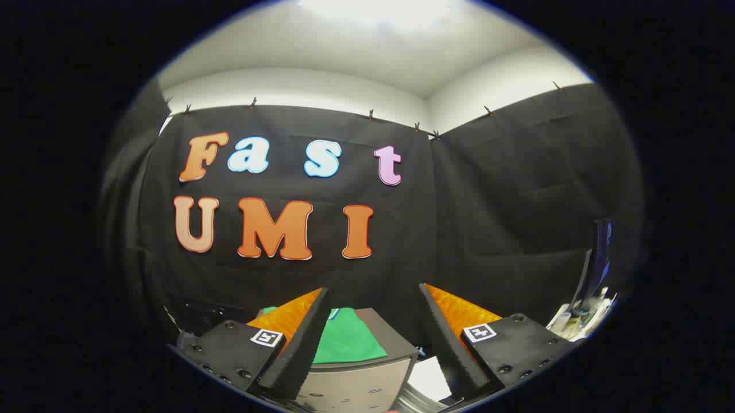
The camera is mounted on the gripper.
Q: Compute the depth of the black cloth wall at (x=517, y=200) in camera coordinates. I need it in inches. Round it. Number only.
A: 38
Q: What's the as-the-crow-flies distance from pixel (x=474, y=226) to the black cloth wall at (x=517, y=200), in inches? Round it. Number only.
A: 15
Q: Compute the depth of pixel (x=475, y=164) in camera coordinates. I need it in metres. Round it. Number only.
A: 1.28
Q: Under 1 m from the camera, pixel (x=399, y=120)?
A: No
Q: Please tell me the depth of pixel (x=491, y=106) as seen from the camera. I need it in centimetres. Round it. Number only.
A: 127
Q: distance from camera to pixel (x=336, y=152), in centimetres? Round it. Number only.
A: 119
